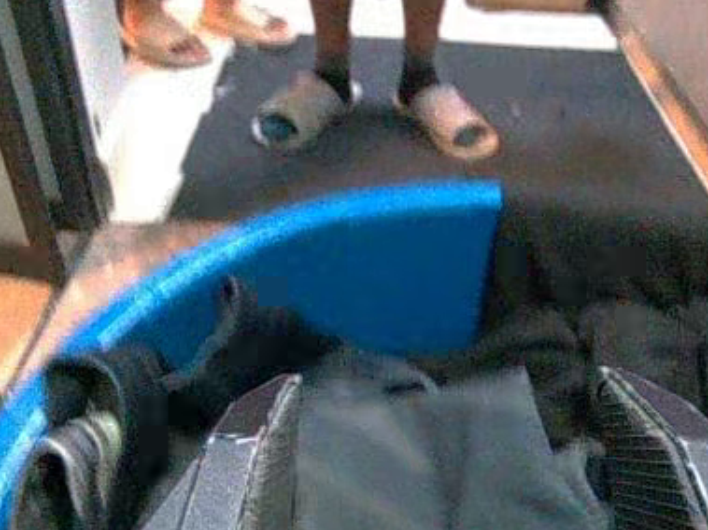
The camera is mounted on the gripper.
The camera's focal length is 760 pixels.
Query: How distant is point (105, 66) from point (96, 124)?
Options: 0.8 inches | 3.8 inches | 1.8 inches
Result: 3.8 inches
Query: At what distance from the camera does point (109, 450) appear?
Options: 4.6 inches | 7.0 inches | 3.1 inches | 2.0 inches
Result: 7.0 inches
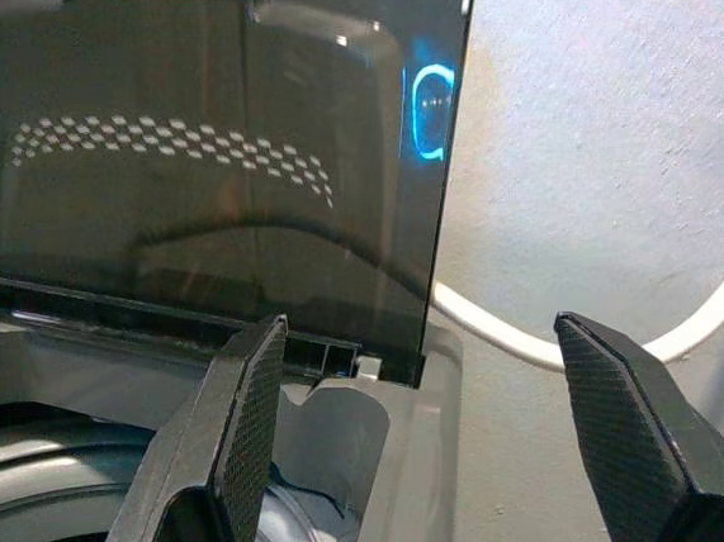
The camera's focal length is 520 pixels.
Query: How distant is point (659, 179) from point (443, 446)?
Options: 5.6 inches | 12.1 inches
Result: 12.1 inches
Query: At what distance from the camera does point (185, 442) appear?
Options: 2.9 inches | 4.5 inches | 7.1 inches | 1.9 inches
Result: 2.9 inches
